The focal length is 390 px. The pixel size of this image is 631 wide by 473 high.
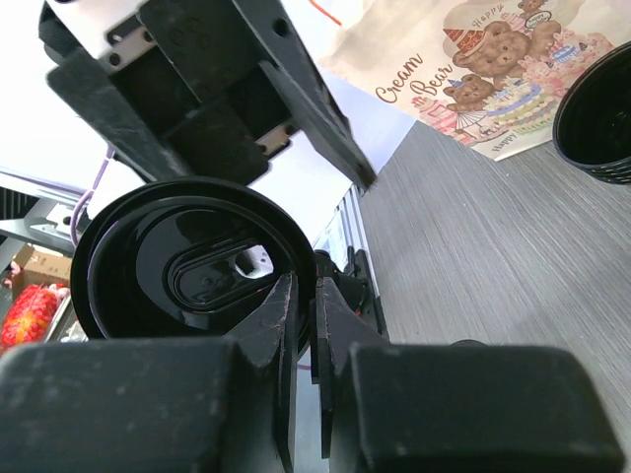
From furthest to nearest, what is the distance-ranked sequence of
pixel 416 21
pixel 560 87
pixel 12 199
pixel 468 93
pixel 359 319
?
pixel 12 199 > pixel 468 93 > pixel 560 87 > pixel 416 21 > pixel 359 319

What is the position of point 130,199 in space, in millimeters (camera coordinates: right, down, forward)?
(-64, -12, 131)

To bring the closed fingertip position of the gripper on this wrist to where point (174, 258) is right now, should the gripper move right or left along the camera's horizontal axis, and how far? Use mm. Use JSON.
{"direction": "left", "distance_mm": 54}

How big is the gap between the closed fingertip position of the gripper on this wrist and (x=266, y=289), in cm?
2.0

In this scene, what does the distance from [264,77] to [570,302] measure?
0.340 meters

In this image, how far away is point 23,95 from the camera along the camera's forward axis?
679mm

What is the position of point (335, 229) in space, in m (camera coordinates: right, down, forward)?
(0.045, -0.017, 0.927)

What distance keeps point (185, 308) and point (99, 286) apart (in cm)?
3.6

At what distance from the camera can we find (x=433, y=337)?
51.0 centimetres

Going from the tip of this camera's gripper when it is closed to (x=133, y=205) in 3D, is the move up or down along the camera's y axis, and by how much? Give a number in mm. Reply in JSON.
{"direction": "up", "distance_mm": 28}

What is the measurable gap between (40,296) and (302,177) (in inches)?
140.44

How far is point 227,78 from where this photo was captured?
197 mm

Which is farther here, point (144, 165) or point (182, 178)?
point (144, 165)

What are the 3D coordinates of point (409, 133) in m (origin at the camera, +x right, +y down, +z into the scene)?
(0.180, -0.200, 0.750)

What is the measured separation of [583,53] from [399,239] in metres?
0.384

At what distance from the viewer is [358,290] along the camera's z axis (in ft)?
2.222

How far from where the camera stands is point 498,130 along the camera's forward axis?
0.446m

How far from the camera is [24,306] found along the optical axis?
130.28 inches

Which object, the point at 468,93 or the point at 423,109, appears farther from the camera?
the point at 423,109

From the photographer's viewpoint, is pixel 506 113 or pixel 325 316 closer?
pixel 325 316

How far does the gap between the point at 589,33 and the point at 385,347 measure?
1.250 feet

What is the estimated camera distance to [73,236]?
1.639ft

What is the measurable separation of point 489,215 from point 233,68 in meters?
0.398

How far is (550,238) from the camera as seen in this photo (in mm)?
399

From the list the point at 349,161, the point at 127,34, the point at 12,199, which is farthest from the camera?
the point at 12,199

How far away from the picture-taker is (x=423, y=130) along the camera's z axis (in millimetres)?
706

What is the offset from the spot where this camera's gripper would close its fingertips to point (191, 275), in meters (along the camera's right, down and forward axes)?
(-0.048, -0.002, 0.007)
